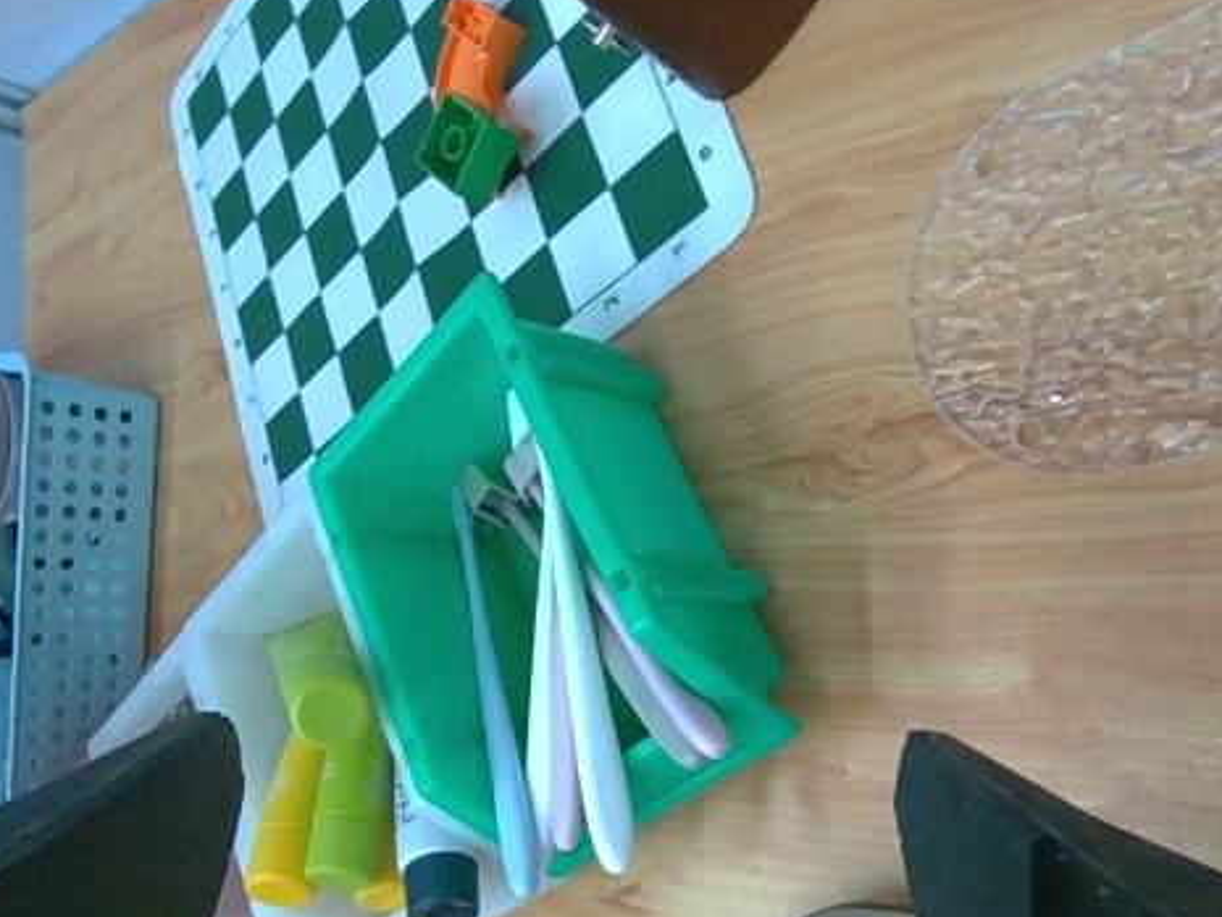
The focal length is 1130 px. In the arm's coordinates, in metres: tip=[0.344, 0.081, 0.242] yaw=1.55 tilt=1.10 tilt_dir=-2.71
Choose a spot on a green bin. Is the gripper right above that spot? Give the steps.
Green bin: pixel (666, 545)
Spot straight below the gripper: (1116, 697)
Gap right in the image: about -0.122 m
Gap up in the image: about 0.048 m
Image right, in the arm's axes = (cos(yaw), sin(yaw)) = (cos(1.55), sin(1.55)) = (0.021, 1.000)
Image up, in the arm's axes = (-sin(yaw), cos(yaw)) = (-1.000, 0.021)
Move = gap right * image right + gap up * image up = -0.122 * (0.021, 1.000) + 0.048 * (-1.000, 0.021) = (-0.051, -0.121) m
New position = tip + move = (0.344, 0.081) + (-0.051, -0.121) = (0.293, -0.040) m
Length of the move = sqrt((-0.051)^2 + (-0.121)^2) = 0.131 m
Lined up (within 0.02 m)? 0.131 >= 0.02, so no
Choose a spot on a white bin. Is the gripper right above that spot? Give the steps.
White bin: pixel (195, 671)
Spot straight below the gripper: (1116, 697)
Gap right in the image: about -0.375 m
Gap up in the image: about 0.007 m
Image right, in the arm's axes = (cos(yaw), sin(yaw)) = (cos(1.55), sin(1.55)) = (0.021, 1.000)
Image up, in the arm's axes = (-sin(yaw), cos(yaw)) = (-1.000, 0.021)
Move = gap right * image right + gap up * image up = -0.375 * (0.021, 1.000) + 0.007 * (-1.000, 0.021) = (-0.015, -0.375) m
New position = tip + move = (0.344, 0.081) + (-0.015, -0.375) = (0.329, -0.294) m
Length of the move = sqrt((-0.015)^2 + (-0.375)^2) = 0.375 m
Lined up (within 0.02 m)? 0.375 >= 0.02, so no
